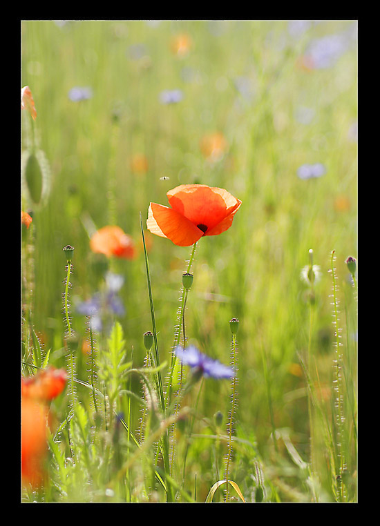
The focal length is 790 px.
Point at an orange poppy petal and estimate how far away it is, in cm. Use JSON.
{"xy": [202, 203], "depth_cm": 51.3}
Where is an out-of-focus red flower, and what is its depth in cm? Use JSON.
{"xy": [36, 421], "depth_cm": 51.4}
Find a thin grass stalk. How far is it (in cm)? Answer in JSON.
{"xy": [338, 389], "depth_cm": 59.5}
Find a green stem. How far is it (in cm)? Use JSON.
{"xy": [158, 373], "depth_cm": 52.3}
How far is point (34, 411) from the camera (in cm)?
51.9
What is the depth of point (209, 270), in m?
0.84
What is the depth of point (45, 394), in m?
0.50
